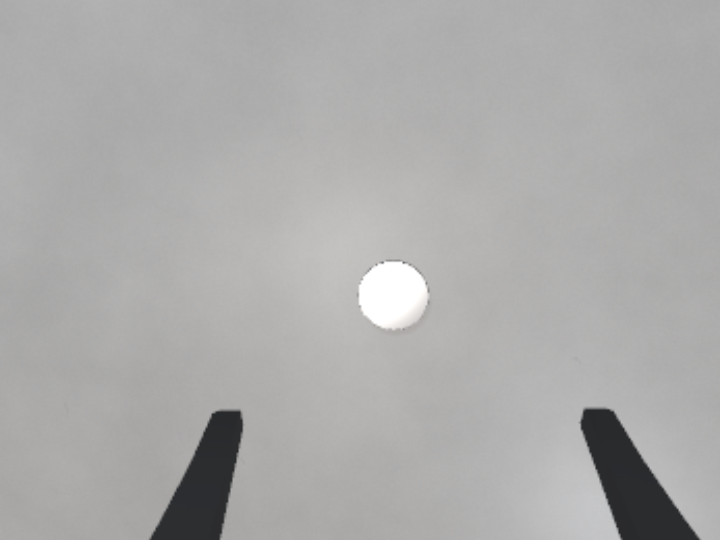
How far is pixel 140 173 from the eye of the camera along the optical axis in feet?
0.687

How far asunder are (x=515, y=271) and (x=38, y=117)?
0.161 meters

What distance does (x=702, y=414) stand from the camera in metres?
0.200

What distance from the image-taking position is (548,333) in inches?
7.93

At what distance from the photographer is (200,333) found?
0.711 feet

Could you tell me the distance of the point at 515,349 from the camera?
204mm

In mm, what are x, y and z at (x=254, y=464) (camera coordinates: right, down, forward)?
(-38, 70, 223)

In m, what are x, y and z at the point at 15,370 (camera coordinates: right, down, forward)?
(-0.124, 0.037, 0.228)

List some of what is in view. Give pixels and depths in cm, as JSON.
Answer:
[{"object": "coin", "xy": [393, 295], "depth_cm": 20.4}]

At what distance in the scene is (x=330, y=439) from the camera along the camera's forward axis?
0.218 meters

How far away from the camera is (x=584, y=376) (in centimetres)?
20.2

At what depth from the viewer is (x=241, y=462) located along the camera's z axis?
0.734 feet
